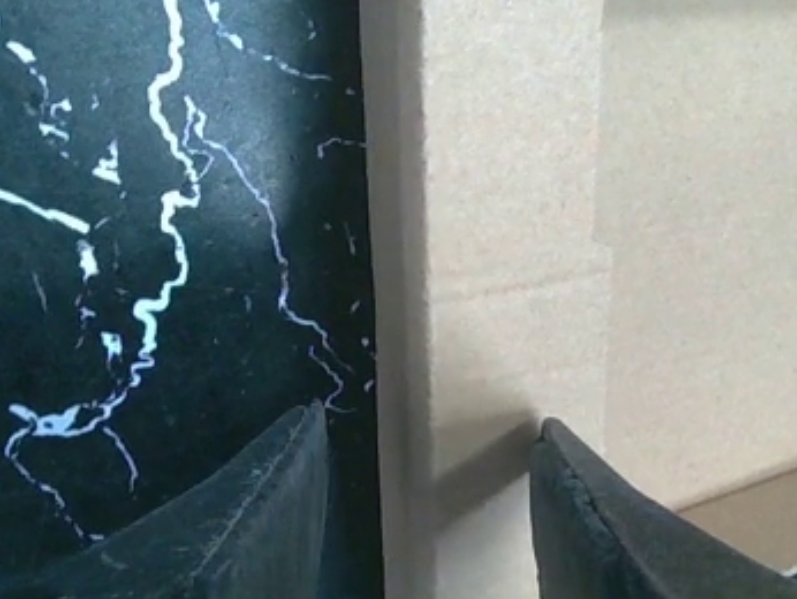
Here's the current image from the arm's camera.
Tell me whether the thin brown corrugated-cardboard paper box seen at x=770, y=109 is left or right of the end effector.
right
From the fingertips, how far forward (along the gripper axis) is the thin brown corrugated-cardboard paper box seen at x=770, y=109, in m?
0.078 m
